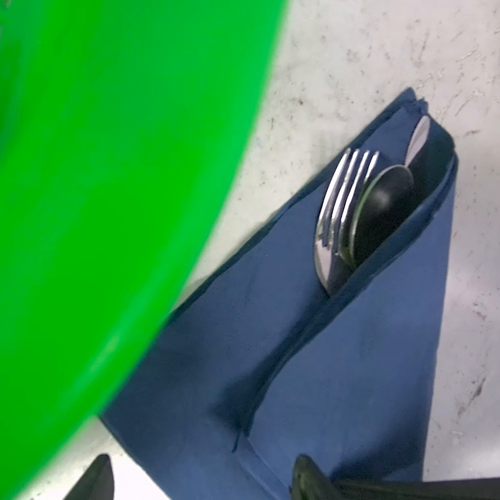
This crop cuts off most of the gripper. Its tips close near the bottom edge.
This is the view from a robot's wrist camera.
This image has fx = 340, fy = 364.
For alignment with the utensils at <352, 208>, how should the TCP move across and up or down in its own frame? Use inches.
2.7 inches to the right, 1.9 inches up
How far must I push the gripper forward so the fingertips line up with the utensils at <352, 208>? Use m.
0.088 metres
